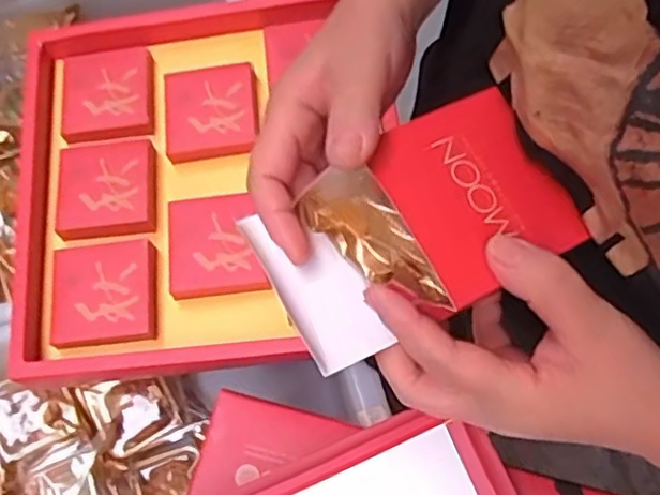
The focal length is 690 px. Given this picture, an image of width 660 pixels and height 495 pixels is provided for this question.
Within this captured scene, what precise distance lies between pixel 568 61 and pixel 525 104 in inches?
1.36

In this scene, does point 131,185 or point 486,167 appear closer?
point 486,167

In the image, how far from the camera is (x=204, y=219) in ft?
2.00

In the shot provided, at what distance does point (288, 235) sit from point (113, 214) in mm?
357

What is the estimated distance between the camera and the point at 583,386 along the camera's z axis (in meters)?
0.29

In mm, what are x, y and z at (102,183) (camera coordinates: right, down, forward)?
(-207, -58, 626)

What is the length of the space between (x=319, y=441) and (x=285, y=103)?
298 mm

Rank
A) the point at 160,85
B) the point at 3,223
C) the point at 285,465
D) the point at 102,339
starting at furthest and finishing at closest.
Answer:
the point at 3,223 > the point at 160,85 > the point at 102,339 > the point at 285,465

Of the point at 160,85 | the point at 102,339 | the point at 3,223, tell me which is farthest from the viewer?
the point at 3,223

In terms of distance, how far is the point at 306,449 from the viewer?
0.52 metres

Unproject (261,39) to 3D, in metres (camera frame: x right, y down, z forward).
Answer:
(-0.068, -0.210, 0.694)

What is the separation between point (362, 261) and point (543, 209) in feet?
0.28

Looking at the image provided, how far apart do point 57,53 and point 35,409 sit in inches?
14.20

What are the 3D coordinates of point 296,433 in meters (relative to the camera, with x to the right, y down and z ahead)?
(-0.026, 0.143, 0.530)

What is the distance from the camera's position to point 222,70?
0.66m

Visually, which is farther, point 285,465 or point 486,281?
point 285,465

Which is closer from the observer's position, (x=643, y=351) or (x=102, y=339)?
(x=643, y=351)

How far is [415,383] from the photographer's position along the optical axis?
12.42 inches

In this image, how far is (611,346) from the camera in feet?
0.93

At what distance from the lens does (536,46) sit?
0.27 metres

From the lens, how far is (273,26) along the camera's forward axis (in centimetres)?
66.5

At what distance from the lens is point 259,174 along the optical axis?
31.7 centimetres

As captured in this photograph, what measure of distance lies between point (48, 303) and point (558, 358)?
17.95 inches
